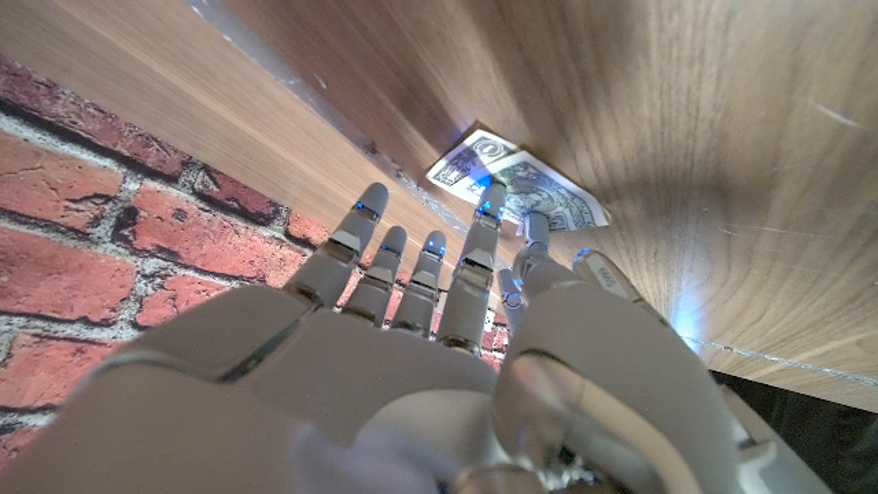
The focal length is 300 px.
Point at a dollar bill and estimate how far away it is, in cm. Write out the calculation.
Location: (541, 192)
Opposite edges: (479, 167), (600, 226)
Apparent size = sqrt((600 - 479)^2 + (226 - 167)^2) = 135 px
Real size ≈ 7.3 cm
Depth = focal length * real size / apparent size = 300 * 7.3 / 135 = 16.2 cm
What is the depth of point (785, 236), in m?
0.13
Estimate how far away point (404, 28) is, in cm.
9.7
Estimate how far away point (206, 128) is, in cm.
22.9
